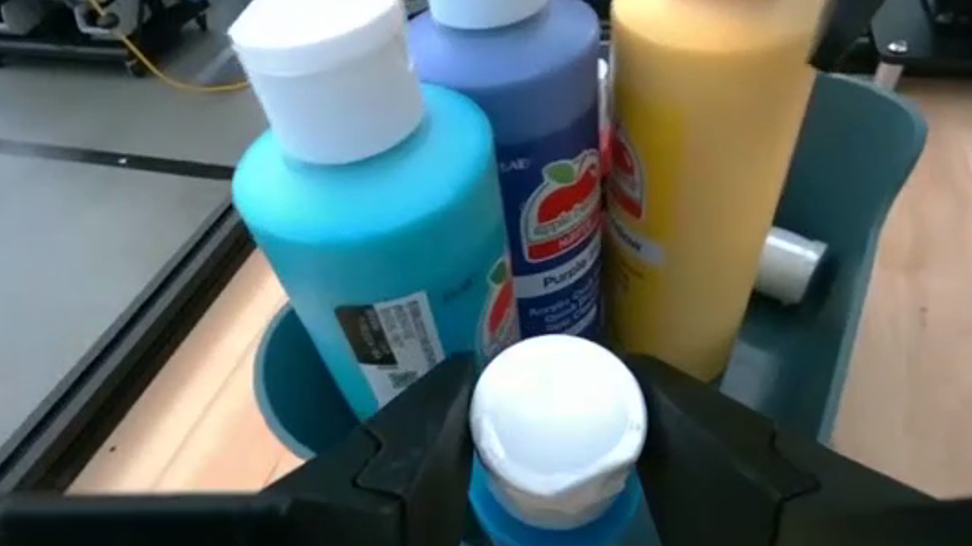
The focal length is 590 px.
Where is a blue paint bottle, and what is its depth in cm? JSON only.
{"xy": [368, 181], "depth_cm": 9.9}
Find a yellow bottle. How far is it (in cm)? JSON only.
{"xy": [717, 17], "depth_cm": 12.9}
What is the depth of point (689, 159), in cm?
14.9
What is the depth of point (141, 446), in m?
0.234
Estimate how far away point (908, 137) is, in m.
0.192
